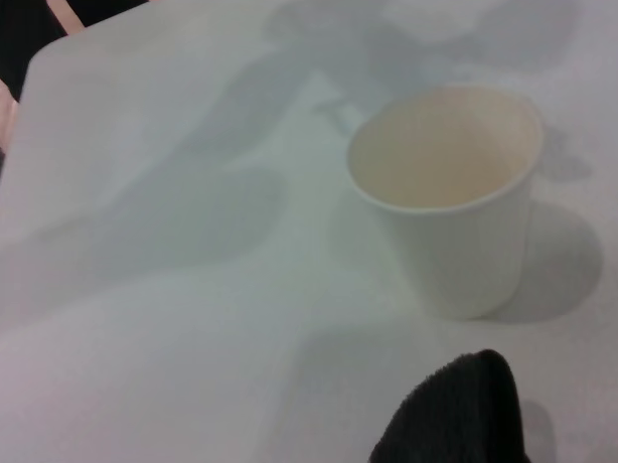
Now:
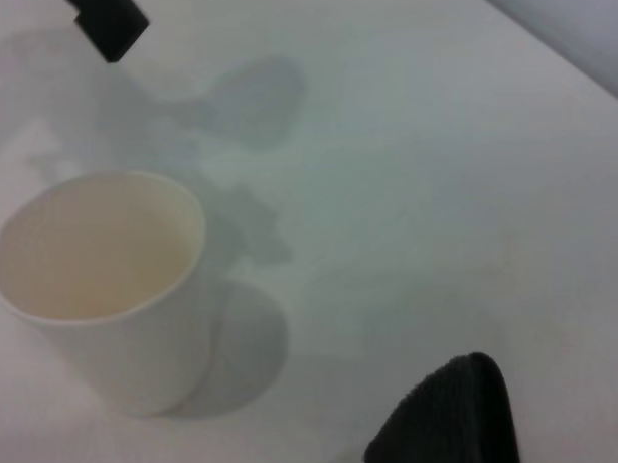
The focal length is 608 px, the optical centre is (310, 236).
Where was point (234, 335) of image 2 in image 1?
[540, 250]
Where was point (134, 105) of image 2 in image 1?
[405, 48]
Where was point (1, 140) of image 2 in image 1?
[292, 93]
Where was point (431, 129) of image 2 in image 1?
out of view
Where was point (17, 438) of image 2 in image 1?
[348, 335]
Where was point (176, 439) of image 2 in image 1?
[496, 341]
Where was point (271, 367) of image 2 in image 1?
[587, 279]
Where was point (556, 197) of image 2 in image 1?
out of view
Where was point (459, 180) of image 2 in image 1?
out of view
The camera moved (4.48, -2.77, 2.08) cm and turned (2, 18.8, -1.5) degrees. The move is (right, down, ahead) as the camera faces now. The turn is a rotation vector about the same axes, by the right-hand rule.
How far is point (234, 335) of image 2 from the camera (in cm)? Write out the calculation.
In image 1: (540, 250)
Lens distortion: small
Without the rotation = (540, 250) rotated by (-2, -18.8, 1.5) degrees = (330, 273)
Parallax in x = 330 − 234 = 96 px
Pixels from centre = 330 − 310 = 20 px
Depth = (focal length × move right − pixels from centre × move ahead) ÷ parallax = (608 × 4.48 − 20 × 2.08) ÷ 96 = (2723.84 − 41.6) ÷ 96 = 2682.24 ÷ 96 = 27.9 cm
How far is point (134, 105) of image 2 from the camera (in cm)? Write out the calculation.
In image 1: (405, 48)
Lens distortion: small
Without the rotation = (405, 48) rotated by (-2, -18.8, 1.5) degrees = (208, 71)
Parallax in x = 208 − 134 = 74 px
Pixels from centre = 208 − 310 = -102 px
Depth = (focal length × move right − pixels from centre × move ahead) ÷ parallax = (608 × 4.48 − (-102) × 2.08) ÷ 74 = (2723.84 − (-212.16)) ÷ 74 = 2936 ÷ 74 = 39.7 cm
